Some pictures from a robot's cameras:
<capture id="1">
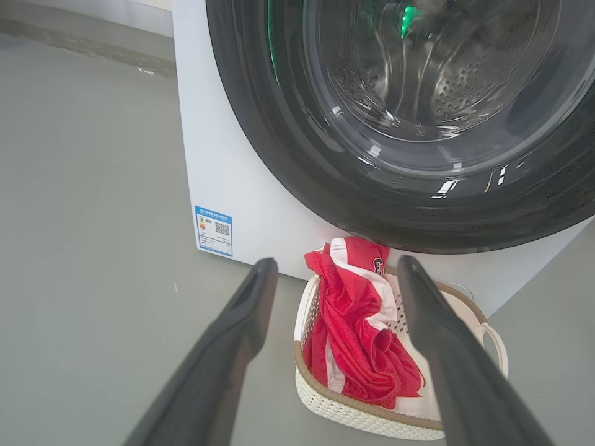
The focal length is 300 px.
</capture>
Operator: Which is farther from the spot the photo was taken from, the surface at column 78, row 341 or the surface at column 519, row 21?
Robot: surface at column 78, row 341
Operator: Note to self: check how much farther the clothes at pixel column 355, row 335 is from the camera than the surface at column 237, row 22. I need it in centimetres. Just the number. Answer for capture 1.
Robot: 11.4
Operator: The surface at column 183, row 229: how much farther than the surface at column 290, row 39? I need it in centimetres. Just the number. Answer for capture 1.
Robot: 38.5
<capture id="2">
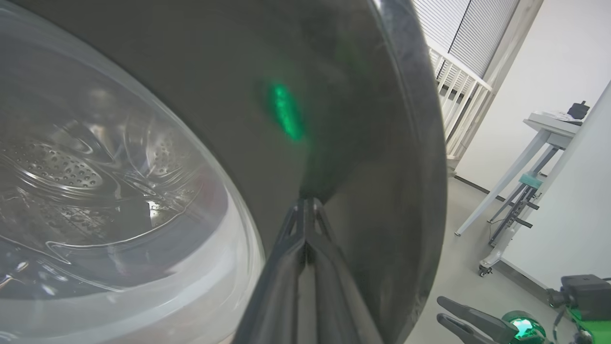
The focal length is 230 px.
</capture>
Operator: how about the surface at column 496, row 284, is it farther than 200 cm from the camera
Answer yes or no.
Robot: no
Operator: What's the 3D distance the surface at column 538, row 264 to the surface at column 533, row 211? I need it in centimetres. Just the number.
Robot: 30.3
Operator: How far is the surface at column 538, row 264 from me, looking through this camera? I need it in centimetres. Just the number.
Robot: 122.2
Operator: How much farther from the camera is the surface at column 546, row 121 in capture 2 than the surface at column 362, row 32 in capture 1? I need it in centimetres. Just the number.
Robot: 91.2
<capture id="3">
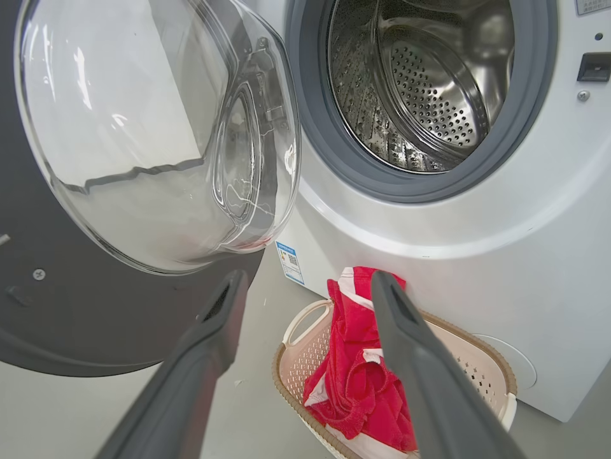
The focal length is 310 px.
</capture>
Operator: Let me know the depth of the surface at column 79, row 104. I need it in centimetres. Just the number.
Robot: 22.2
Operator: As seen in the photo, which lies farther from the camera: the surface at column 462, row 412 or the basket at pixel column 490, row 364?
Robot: basket at pixel column 490, row 364
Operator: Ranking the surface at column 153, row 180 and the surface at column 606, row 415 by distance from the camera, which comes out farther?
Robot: surface at column 606, row 415
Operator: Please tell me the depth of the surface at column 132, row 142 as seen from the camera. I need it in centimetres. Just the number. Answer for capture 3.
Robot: 25.0
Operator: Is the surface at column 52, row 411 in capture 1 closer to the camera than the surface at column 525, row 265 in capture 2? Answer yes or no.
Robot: yes
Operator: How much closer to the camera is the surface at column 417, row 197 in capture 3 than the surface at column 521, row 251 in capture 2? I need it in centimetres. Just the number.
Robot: 80.2
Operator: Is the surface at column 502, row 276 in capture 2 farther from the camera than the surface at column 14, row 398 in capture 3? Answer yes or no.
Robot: yes
